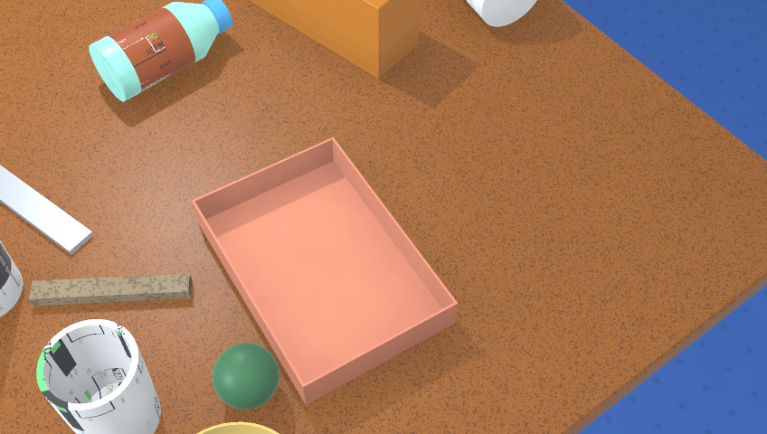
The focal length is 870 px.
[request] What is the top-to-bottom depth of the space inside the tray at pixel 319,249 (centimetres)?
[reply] 3 centimetres
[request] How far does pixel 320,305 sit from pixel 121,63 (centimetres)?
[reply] 26 centimetres
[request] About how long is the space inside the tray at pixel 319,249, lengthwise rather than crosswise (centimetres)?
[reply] 17 centimetres
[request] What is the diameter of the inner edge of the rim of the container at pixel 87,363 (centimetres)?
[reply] 5 centimetres
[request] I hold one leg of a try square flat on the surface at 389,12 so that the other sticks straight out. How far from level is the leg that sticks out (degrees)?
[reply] 0°
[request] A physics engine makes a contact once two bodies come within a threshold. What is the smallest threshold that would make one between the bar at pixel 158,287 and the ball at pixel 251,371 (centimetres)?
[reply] 6 centimetres
